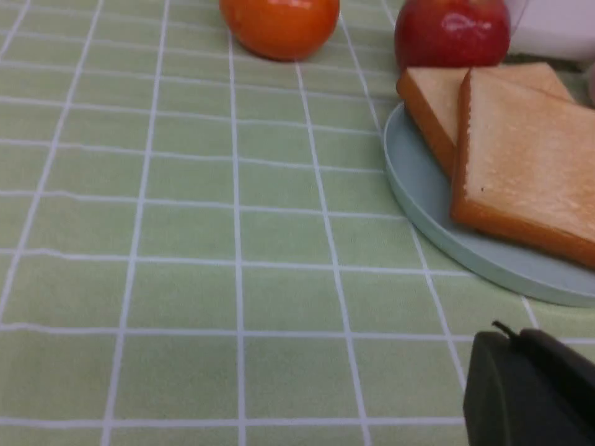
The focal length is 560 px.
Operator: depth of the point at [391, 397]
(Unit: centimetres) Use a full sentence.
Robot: From the lens, the point at [391, 397] is about 22.1cm away.
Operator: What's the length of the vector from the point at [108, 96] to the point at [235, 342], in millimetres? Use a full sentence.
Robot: The actual distance between the point at [108, 96] and the point at [235, 342] is close to 183mm.
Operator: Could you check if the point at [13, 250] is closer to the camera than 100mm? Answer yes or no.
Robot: No.
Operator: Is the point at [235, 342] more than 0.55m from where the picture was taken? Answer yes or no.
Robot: No.
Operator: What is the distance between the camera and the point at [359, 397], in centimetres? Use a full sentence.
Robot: Along the camera's viewing axis, the point at [359, 397] is 21.7cm out.
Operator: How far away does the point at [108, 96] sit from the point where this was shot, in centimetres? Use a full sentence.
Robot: Looking through the camera, the point at [108, 96] is about 32.9cm away.
